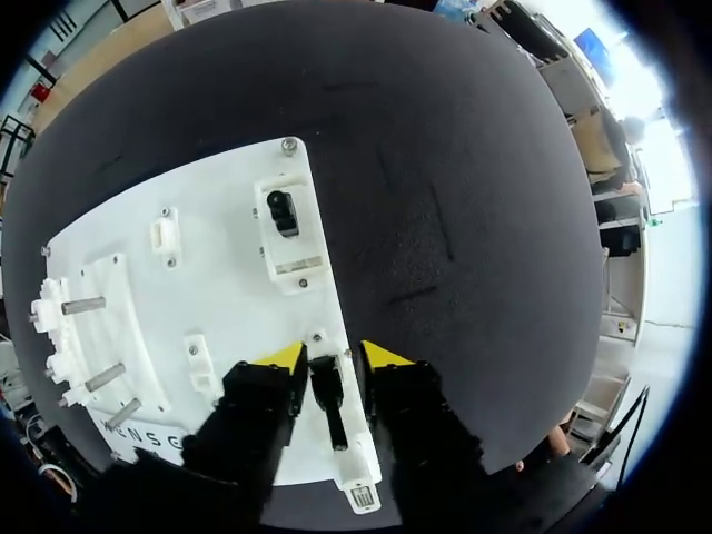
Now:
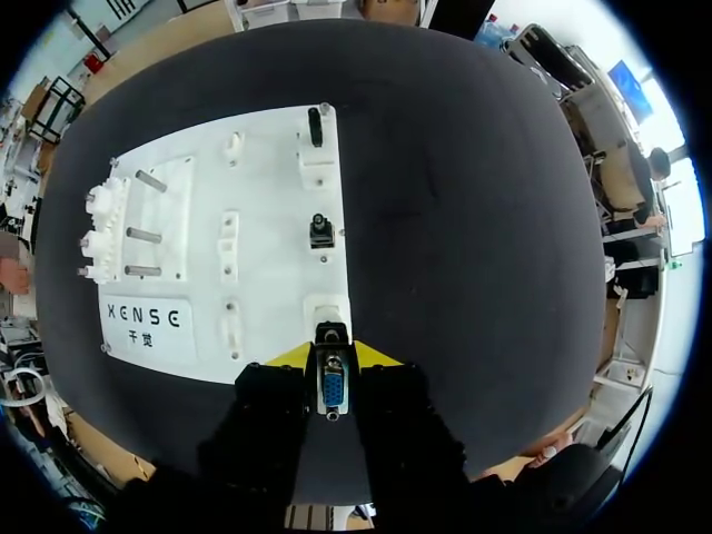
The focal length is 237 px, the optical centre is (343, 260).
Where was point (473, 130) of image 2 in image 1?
[486, 149]
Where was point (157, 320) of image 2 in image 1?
[158, 442]
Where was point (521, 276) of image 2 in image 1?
[535, 319]
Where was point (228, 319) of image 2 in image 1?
hidden
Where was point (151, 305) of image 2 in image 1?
[146, 428]
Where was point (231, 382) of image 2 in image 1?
hidden
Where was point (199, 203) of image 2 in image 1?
[149, 321]
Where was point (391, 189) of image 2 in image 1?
[399, 265]
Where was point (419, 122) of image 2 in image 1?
[425, 149]
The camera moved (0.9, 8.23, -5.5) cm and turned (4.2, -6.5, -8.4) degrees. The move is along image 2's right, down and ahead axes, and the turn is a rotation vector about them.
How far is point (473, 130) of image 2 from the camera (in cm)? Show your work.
In image 1: (486, 149)
Lens distortion: too large to triangulate
Estimated depth ≈ 20.8 cm
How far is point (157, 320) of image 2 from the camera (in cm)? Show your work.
In image 1: (158, 442)
Lens distortion: too large to triangulate
Estimated depth ≈ 16.6 cm
